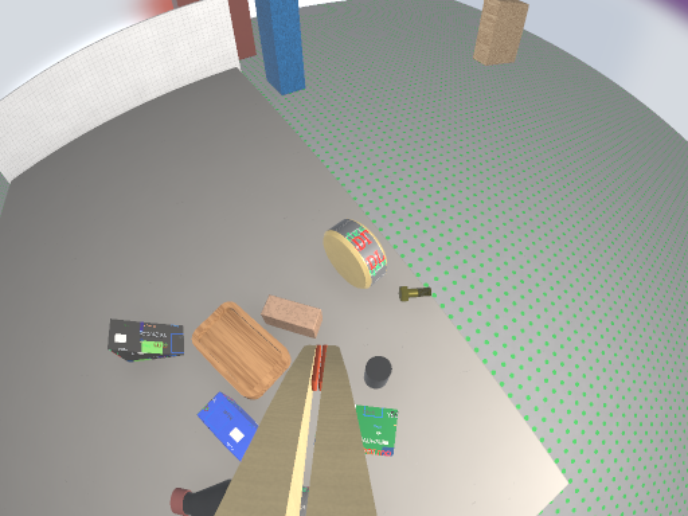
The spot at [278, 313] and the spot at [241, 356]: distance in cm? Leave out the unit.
7
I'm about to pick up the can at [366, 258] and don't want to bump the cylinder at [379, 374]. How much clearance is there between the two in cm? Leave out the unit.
9
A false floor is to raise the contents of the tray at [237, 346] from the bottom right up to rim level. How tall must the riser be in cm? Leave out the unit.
1
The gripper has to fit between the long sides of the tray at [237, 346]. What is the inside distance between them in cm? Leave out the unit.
6
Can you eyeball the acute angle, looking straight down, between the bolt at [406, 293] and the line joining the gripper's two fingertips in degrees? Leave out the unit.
5
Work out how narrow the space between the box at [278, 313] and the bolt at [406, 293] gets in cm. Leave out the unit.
10
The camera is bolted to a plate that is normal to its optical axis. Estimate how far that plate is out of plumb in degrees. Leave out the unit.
56
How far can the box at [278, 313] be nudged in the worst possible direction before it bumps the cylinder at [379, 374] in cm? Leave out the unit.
7
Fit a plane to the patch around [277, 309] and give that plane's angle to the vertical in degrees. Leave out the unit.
89
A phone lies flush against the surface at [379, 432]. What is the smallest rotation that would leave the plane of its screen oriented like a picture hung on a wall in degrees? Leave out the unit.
90
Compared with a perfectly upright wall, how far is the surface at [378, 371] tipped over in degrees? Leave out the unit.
89
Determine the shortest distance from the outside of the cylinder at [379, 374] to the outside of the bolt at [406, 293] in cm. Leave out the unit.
8
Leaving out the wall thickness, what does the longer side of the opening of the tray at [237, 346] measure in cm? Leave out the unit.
10
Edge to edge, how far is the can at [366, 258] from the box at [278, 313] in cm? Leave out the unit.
6
